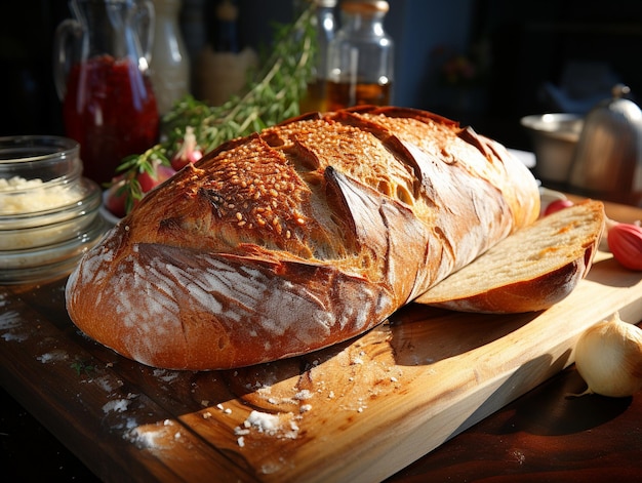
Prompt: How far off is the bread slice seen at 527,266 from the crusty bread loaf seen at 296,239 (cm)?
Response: The distance is about 15.3 centimeters.

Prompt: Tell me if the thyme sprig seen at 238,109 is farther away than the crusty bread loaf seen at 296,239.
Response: Yes

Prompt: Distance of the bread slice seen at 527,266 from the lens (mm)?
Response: Roughly 572 millimeters.

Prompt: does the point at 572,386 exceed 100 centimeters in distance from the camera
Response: No

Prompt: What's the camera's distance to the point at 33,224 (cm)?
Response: It's 58.9 centimeters away.

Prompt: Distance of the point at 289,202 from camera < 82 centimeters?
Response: Yes

